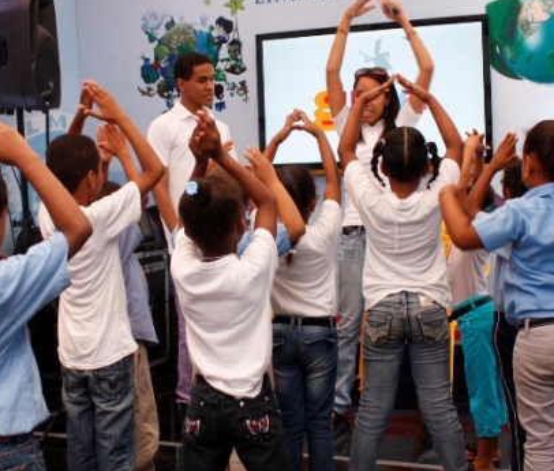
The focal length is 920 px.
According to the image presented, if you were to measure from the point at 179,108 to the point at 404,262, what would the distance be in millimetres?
1508

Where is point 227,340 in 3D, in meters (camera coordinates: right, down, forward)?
(-0.13, 0.28, 2.42)

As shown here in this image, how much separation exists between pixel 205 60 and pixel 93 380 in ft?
5.83

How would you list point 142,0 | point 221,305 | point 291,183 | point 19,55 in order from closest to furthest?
point 221,305
point 291,183
point 19,55
point 142,0

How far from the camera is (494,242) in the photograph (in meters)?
2.75

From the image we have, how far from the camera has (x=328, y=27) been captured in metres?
6.05

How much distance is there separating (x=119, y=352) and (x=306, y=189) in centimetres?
82

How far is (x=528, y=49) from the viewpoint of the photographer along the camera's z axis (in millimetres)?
5639

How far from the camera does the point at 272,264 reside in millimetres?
2470

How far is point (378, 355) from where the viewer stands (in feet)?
10.6

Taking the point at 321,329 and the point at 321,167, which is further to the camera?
the point at 321,167

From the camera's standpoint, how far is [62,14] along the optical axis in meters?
6.72

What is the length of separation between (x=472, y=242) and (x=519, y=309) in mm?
277

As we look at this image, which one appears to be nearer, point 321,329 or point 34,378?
point 34,378

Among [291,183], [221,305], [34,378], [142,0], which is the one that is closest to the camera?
[34,378]

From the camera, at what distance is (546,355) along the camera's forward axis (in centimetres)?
278

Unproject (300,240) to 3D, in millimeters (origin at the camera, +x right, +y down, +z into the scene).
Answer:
(78, 18, 3007)

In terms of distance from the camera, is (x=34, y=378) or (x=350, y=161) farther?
(x=350, y=161)

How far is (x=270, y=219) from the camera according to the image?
2.52 meters

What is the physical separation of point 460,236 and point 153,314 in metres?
3.63

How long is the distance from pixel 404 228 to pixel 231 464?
1011 millimetres

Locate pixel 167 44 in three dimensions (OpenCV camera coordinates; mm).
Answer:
(-768, -1335, 6536)

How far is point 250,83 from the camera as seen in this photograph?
6324 millimetres
